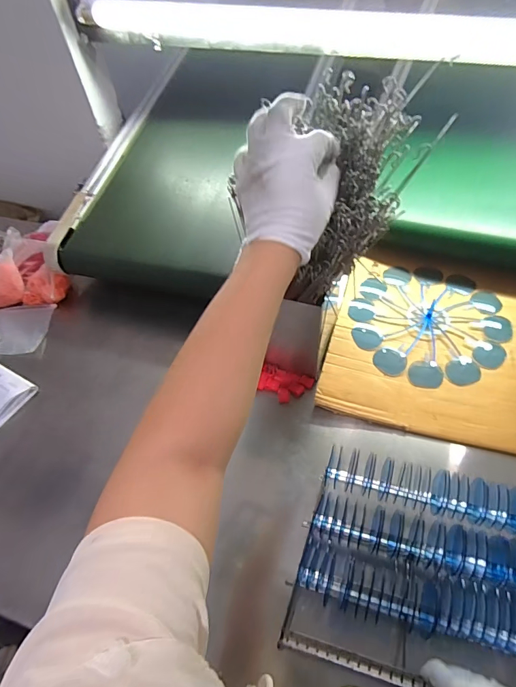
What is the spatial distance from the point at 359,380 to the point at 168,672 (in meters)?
0.62

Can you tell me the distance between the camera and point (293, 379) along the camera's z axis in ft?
2.51

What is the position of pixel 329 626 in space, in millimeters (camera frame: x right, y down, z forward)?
(102, 406, 501)

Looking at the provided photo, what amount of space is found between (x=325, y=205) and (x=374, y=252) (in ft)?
1.89

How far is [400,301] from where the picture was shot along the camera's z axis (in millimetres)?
846

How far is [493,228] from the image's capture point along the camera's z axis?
855 millimetres

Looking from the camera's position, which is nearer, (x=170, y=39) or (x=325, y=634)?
(x=325, y=634)

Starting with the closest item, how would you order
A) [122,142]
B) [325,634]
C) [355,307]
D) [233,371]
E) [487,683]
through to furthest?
[233,371], [487,683], [325,634], [355,307], [122,142]

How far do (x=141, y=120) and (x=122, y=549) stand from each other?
115.5 centimetres

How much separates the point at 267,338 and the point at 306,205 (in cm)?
12.7

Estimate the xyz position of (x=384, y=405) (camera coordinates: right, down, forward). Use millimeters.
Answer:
(235, 120, 698)

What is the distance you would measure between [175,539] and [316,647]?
0.34 metres

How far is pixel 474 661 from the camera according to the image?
1.480 feet

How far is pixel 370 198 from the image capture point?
47.4cm

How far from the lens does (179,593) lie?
20.6 cm

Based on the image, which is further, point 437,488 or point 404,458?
point 404,458

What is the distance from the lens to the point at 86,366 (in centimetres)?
85.6

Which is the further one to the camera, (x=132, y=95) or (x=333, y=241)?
(x=132, y=95)

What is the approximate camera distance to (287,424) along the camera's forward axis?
71.0 centimetres

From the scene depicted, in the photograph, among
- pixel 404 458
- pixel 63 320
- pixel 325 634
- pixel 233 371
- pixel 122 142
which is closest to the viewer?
pixel 233 371

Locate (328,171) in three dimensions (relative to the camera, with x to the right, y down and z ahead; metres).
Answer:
(0.072, -0.166, 0.410)

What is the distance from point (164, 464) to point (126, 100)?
4.073 ft

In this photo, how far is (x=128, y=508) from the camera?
0.26 m
